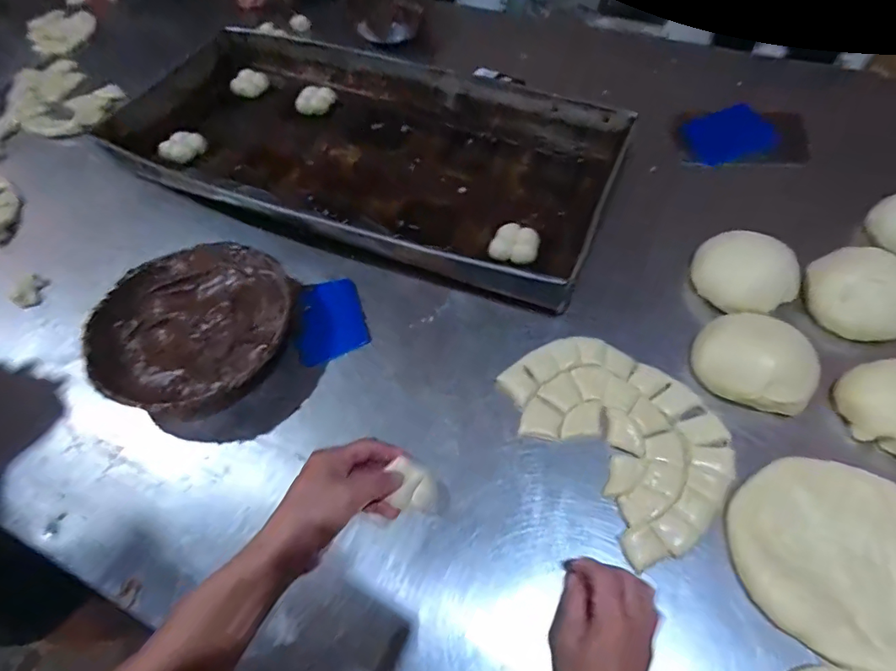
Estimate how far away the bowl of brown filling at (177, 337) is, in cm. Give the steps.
Opposite edges: (83, 330), (290, 329)
True size ≈ 26.8 cm
Size in the image = √((290 − 83)² + (330 − 329)²) = 207 px
Focal length ≈ 480 px
Depth = focal length × true size ÷ size in the image = 480 × 26.8 ÷ 207 = 62.1 cm
